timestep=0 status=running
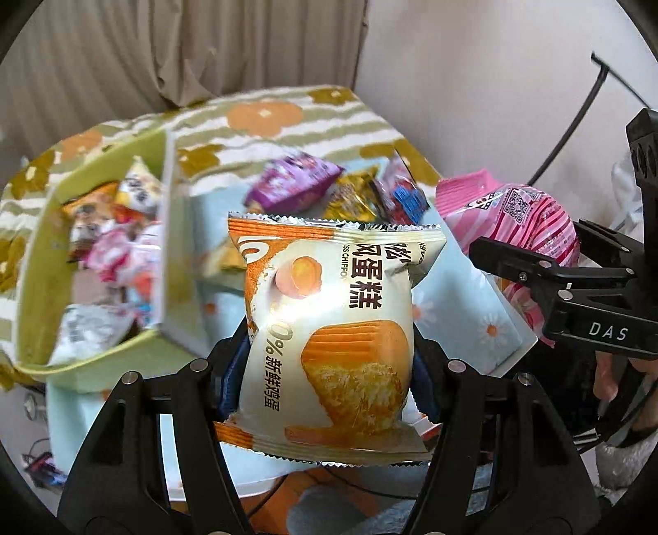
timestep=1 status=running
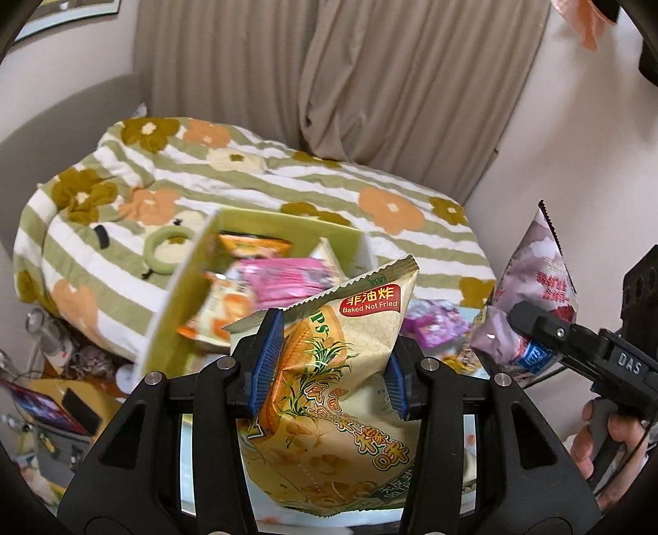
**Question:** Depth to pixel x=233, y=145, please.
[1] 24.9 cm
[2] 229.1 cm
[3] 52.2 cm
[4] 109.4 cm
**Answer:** [4] 109.4 cm

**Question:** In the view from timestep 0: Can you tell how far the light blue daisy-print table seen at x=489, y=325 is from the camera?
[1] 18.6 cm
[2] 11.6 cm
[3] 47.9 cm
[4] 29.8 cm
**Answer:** [4] 29.8 cm

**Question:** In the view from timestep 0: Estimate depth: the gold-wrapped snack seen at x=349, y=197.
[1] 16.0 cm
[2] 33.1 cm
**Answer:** [2] 33.1 cm

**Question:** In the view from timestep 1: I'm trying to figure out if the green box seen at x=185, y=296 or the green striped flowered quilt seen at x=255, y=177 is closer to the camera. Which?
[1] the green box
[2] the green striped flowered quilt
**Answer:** [1] the green box

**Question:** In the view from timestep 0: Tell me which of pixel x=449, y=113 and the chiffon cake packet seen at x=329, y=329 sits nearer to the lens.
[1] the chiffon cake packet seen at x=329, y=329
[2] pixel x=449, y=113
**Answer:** [1] the chiffon cake packet seen at x=329, y=329

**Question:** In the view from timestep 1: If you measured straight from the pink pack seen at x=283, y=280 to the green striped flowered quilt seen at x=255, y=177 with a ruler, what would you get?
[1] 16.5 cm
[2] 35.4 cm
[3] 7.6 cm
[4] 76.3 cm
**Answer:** [4] 76.3 cm

